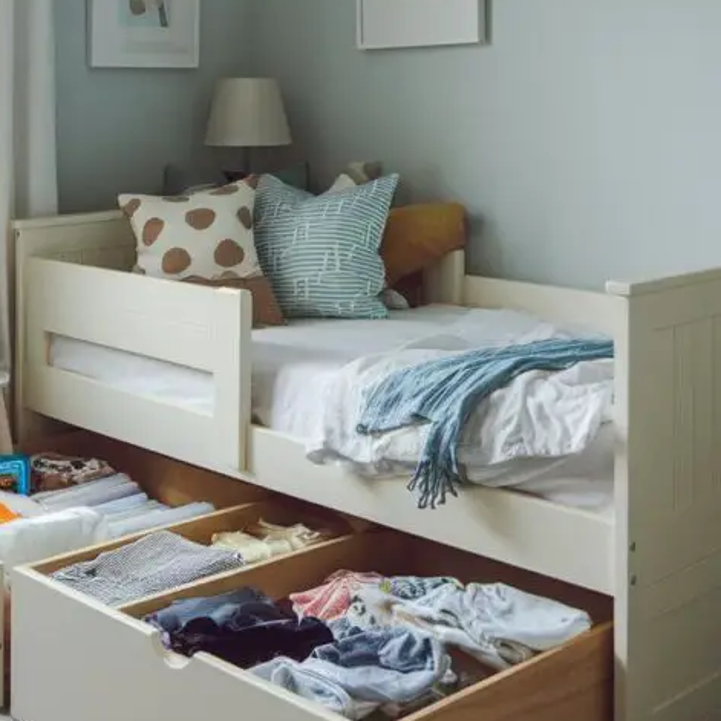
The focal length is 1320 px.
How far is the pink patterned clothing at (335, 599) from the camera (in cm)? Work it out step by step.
Opposite edges: (297, 616), (379, 576)
Physical size ≈ 15.9 cm
Apparent size = √((379 - 297)² + (616 - 576)²) = 91 px
Distance = focal length × physical size / apparent size = 1320 × 15.9 / 91 = 230.6 cm
